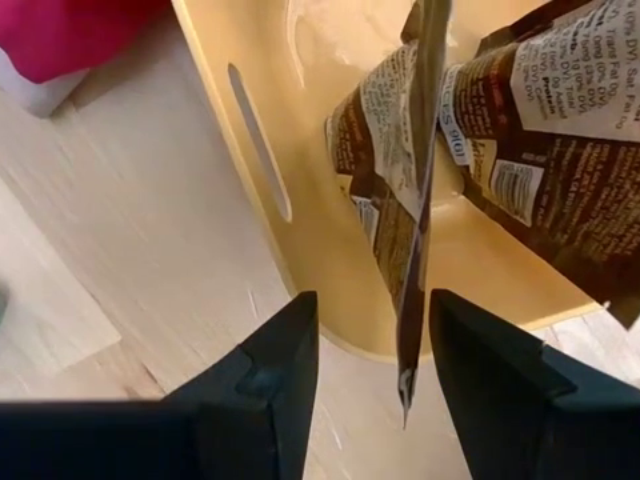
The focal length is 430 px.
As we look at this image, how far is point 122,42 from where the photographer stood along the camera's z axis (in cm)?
15.0

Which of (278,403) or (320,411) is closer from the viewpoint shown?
(278,403)

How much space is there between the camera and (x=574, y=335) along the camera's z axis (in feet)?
0.712

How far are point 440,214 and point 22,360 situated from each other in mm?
218

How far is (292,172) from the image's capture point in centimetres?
15.9

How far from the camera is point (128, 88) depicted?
0.181 meters

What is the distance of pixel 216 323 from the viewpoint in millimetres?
213

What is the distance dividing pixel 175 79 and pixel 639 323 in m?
0.250

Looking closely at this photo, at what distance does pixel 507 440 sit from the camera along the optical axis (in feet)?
0.223

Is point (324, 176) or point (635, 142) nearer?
point (635, 142)

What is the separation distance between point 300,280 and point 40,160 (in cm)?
14.2

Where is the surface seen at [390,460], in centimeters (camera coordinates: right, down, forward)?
(3.9, 12.3, 23.8)

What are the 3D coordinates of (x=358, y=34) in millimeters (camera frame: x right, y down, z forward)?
(15, -83, 173)

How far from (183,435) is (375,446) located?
0.226m

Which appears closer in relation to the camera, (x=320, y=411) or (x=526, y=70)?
(x=526, y=70)

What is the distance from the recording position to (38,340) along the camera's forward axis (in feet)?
0.707

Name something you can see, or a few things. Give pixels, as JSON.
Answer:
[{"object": "brown foil packet", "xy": [416, 200]}]

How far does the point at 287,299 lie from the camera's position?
21.0 centimetres
